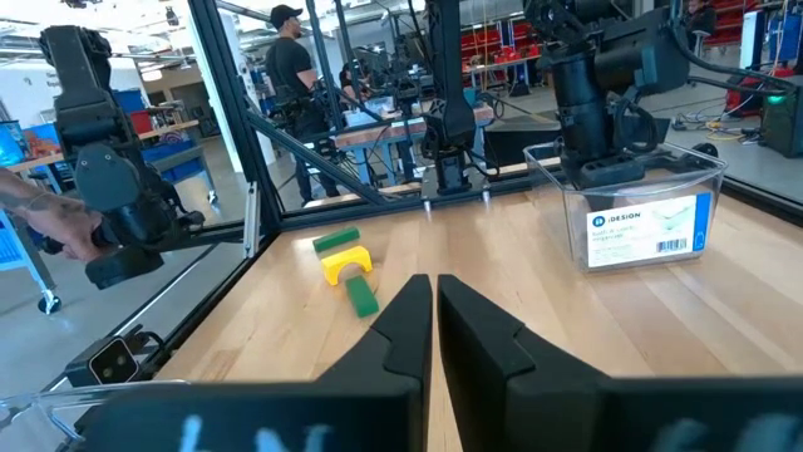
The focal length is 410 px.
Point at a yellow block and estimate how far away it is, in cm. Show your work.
Position in the image: (355, 255)
Edges: (323, 273), (369, 256)
Size in the image = √((369 - 323)² + (273 - 256)²) = 49 px
Physical size ≈ 6.4 cm
Distance = focal length · physical size / size in the image = 410 · 6.4 / 49 = 53.6 cm
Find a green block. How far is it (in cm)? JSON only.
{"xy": [364, 300], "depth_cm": 46.2}
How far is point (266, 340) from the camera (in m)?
0.441
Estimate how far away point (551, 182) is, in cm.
47.1
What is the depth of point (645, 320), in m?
0.347
